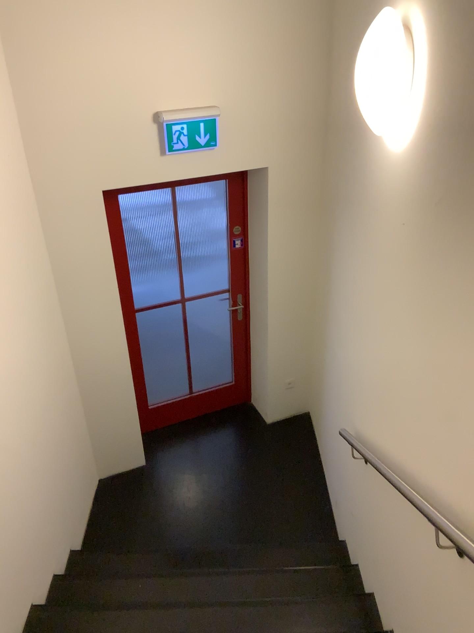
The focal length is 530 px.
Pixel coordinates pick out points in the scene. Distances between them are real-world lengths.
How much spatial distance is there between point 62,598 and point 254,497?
1.44 meters

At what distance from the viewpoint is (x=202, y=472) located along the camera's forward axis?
153 inches

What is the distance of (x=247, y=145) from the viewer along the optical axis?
3.16 m

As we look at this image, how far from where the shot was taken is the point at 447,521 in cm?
156

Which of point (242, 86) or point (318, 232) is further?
point (318, 232)

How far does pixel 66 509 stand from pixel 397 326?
2250mm

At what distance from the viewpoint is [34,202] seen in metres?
2.73

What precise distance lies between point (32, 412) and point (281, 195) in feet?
6.44

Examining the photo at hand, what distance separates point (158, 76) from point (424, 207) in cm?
175

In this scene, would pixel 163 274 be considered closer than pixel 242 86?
No

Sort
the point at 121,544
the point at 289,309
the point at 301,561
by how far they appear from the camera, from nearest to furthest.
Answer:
the point at 301,561 → the point at 121,544 → the point at 289,309

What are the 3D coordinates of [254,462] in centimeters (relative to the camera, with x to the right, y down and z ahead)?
(14, 115, 397)

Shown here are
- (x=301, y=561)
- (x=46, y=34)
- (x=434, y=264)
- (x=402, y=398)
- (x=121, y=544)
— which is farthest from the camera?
(x=121, y=544)

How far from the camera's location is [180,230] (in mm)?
3660

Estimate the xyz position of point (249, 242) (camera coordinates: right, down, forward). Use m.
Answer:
(0.10, -0.49, 3.81)

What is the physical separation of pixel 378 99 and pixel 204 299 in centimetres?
243

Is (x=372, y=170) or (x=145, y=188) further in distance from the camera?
(x=145, y=188)

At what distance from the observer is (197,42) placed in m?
2.78

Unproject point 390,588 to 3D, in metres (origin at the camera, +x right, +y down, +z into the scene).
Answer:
(0.64, 1.15, 2.17)

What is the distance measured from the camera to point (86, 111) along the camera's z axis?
2.70m

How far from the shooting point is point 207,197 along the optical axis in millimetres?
3633

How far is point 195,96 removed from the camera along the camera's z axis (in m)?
2.90

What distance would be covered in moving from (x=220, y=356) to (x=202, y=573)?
5.97ft
